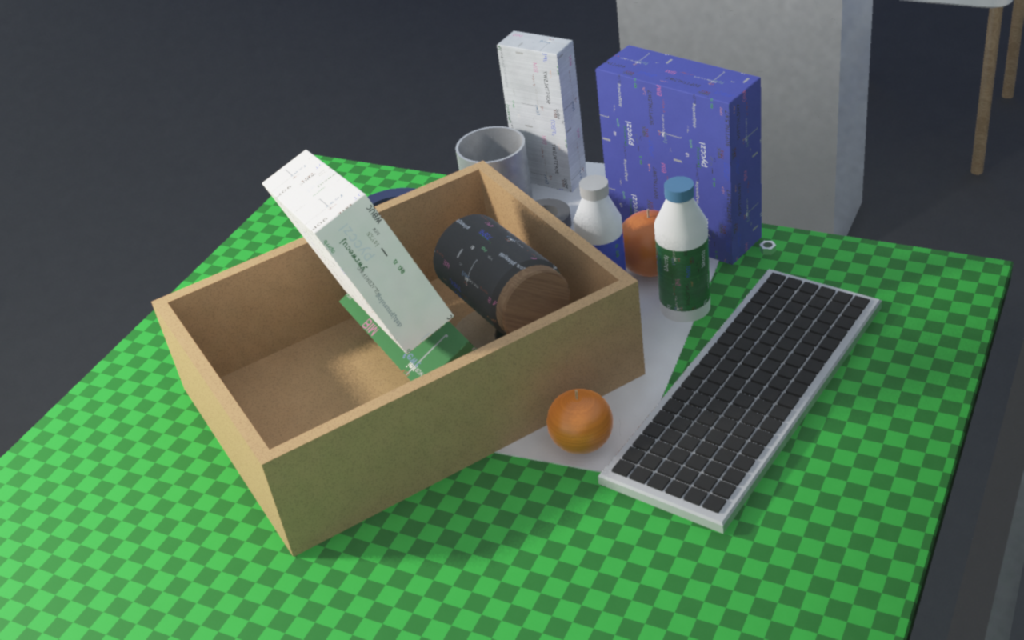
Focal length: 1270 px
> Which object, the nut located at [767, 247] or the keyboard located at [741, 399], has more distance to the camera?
the nut
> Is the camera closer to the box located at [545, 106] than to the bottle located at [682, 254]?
no
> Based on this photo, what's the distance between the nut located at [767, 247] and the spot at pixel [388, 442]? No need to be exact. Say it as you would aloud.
fifty-three centimetres
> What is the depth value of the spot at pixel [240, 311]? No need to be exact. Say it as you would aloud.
one hundred thirty-six centimetres
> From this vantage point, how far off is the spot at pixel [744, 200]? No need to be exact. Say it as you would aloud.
one hundred forty-one centimetres
